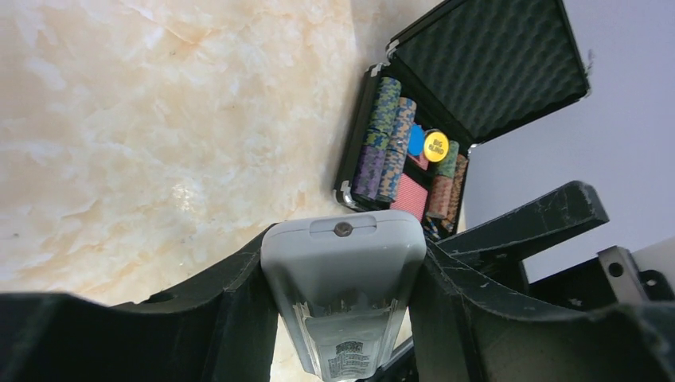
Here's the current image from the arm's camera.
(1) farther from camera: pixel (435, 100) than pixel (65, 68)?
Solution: Yes
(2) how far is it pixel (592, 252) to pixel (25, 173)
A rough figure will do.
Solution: 81 cm
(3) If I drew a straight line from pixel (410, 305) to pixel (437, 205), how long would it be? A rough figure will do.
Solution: 47 cm
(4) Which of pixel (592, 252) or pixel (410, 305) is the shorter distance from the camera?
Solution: Pixel (410, 305)
